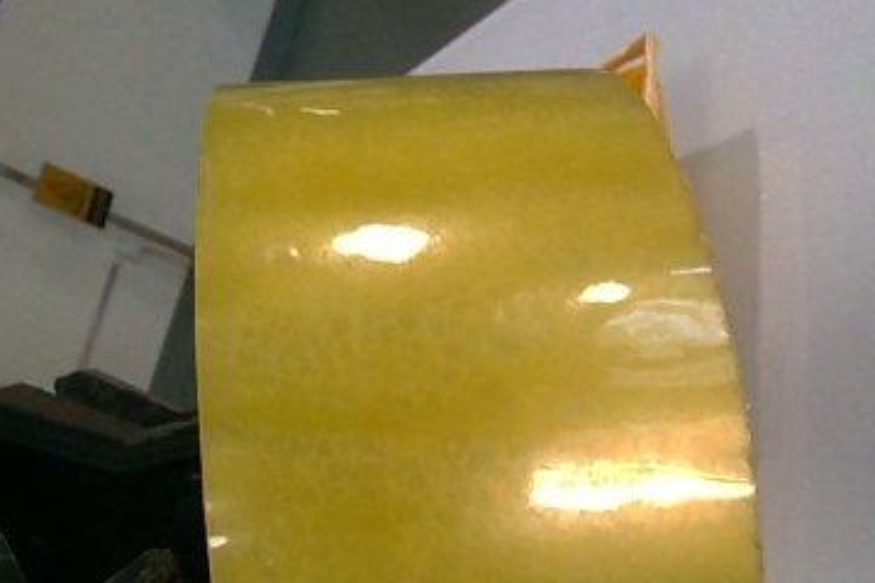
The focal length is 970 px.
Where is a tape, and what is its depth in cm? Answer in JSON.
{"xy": [481, 464], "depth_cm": 8.6}
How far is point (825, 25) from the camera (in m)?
0.506
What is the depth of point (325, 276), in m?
0.089
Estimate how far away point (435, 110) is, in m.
0.104
